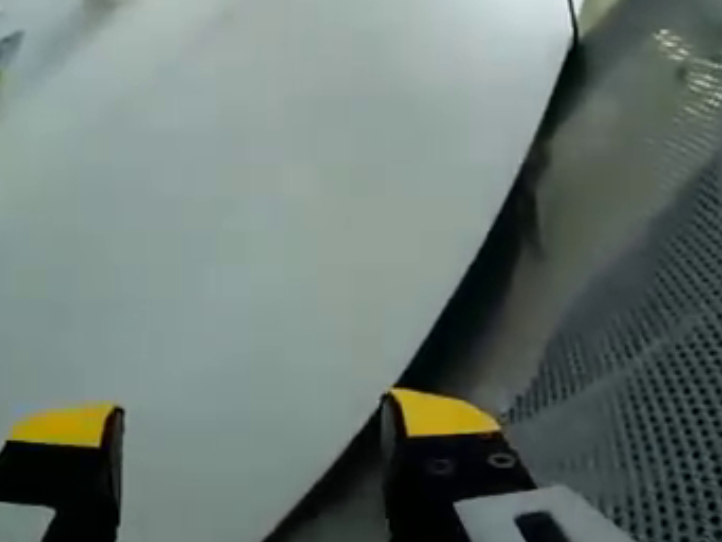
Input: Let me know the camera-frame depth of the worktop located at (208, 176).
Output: Approximately 242 mm
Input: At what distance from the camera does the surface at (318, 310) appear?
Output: Approximately 213 mm
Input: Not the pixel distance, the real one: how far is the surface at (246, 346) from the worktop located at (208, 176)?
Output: Approximately 102 mm
